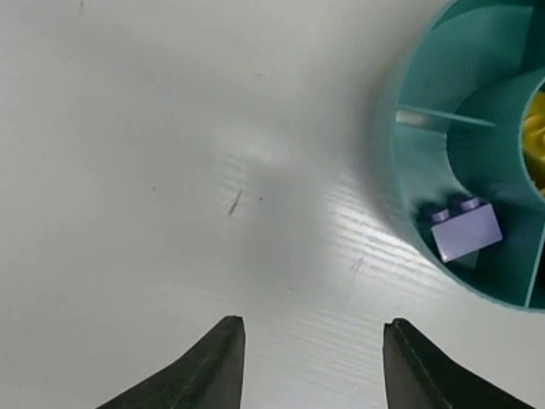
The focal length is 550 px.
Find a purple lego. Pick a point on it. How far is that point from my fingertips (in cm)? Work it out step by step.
Where the fingertips would meet: pixel (313, 329), depth ≈ 14.9 cm
Purple lego: pixel (471, 228), depth ≈ 26.8 cm
Forward = object depth − fingertip depth = 26.8 − 14.9 = 11.9 cm
Right of the fingertips ≈ 7.5 cm
Down from the fingertips ≈ -3.1 cm
Distance = √(forward² + right² + down²) = √(11.9² + 7.5² + (-3.1)²) = 14.4 cm
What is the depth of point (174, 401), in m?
0.088
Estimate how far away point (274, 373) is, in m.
0.333
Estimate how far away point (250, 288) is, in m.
0.325
